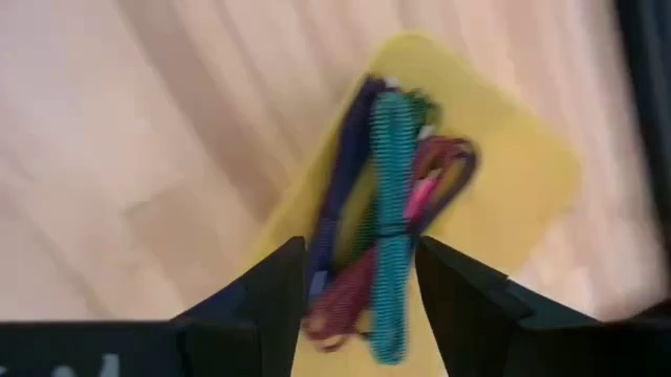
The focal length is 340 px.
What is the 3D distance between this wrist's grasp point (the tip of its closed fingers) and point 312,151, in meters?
0.117

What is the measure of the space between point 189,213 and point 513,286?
19.2 cm

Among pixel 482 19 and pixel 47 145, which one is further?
pixel 482 19

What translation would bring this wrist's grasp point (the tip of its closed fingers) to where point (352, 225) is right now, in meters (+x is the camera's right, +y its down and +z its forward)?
(0.002, 0.003, 0.103)

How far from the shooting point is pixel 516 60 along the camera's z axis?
0.223m

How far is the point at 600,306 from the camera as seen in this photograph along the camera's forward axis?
27.9 centimetres

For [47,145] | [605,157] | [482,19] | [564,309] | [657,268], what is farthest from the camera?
[657,268]

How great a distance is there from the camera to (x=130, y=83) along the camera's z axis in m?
0.191

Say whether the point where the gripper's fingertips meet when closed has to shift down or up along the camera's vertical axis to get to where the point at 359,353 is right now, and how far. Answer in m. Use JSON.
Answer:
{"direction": "down", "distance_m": 0.105}

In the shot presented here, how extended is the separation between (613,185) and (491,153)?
0.358ft

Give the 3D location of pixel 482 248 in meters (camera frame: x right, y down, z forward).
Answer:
(0.110, 0.043, 0.250)

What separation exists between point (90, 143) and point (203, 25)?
9.5 cm

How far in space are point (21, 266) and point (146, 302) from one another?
2.94 inches

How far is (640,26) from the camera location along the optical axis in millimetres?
218

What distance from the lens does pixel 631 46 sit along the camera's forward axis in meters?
0.226

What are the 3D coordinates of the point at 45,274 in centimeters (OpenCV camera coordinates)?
(-17.9, 5.3, 21.0)

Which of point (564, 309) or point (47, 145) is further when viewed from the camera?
point (47, 145)

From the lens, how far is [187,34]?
0.623 ft

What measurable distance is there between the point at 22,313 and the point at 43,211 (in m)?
0.071

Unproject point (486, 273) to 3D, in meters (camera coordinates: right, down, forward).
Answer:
(0.035, 0.019, 0.078)

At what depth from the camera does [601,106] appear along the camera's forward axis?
23.9cm

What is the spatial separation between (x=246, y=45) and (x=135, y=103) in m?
0.072

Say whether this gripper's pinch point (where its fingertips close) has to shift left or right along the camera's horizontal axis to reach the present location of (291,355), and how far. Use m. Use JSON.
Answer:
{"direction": "left", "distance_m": 0.021}

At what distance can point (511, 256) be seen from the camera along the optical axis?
0.256m

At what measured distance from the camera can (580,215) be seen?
0.843ft

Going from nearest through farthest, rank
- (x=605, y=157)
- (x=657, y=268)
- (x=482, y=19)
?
(x=482, y=19) < (x=605, y=157) < (x=657, y=268)
